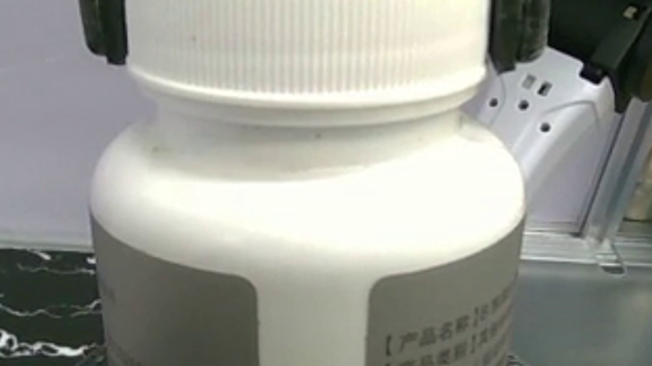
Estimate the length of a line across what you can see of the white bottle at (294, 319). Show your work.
Actual size ≈ 4.6 cm
Edge pixels: (103, 319), (510, 319)
Apparent size = 510 − 103 = 407 px
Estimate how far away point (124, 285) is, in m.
0.085
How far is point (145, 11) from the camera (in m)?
0.077
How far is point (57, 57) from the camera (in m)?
0.693
